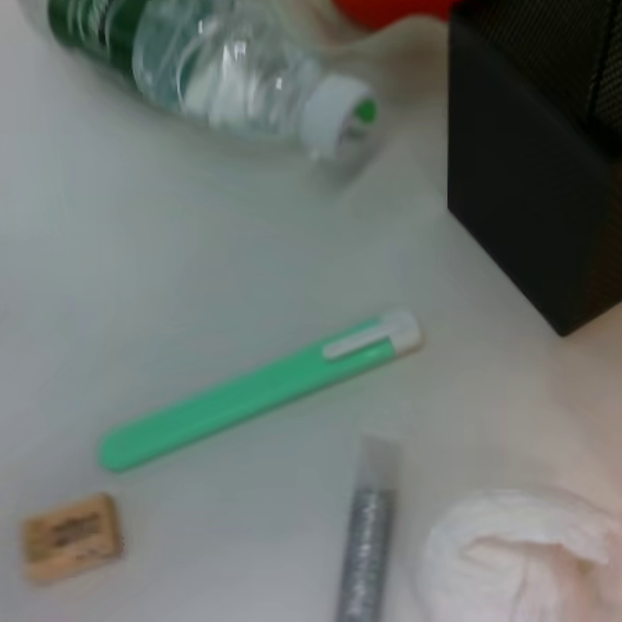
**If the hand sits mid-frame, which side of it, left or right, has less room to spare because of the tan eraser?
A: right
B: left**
B

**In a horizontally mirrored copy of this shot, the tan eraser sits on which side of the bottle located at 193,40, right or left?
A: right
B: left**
A

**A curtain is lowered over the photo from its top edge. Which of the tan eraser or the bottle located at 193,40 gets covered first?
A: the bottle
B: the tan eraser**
A

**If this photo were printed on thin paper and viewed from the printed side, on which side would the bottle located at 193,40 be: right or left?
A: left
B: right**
A

